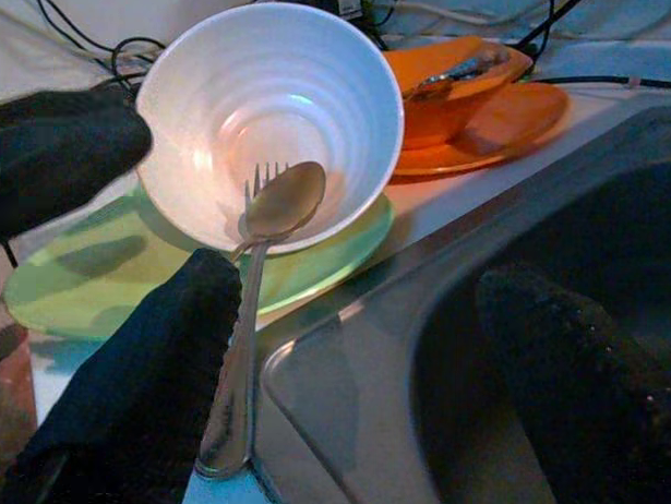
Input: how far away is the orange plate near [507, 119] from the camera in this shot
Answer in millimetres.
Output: About 356 millimeters.
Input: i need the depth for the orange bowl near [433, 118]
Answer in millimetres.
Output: Depth: 318 millimeters.
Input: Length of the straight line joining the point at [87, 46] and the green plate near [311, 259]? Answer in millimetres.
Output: About 616 millimeters, straight-line.
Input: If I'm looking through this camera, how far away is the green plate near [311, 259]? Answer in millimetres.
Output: Somewhere near 235 millimeters.
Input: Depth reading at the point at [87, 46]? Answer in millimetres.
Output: The camera is 635 millimeters from the point at [87, 46].
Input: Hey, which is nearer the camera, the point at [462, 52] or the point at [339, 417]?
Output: The point at [339, 417] is closer.
